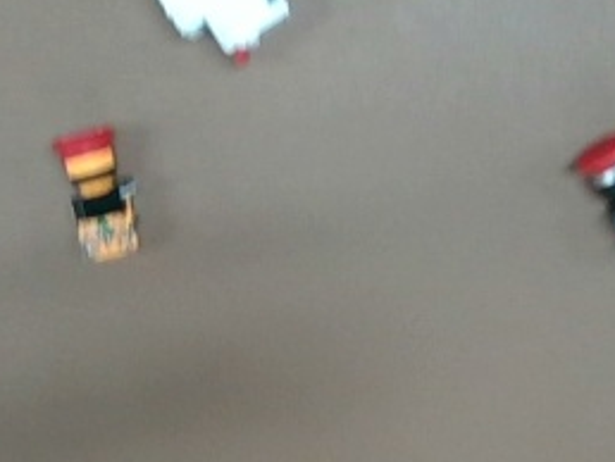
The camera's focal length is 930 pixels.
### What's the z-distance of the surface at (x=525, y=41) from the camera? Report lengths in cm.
I'd say 56.5 centimetres.

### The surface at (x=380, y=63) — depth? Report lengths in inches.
22.4 inches, roughly.

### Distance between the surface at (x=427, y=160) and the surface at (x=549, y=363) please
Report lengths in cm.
roughly 15.3 centimetres

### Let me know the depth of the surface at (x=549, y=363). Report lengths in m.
That's 0.593 metres.

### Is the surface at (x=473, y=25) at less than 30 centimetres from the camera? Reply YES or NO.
NO

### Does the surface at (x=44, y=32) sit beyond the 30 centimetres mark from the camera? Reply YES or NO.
YES

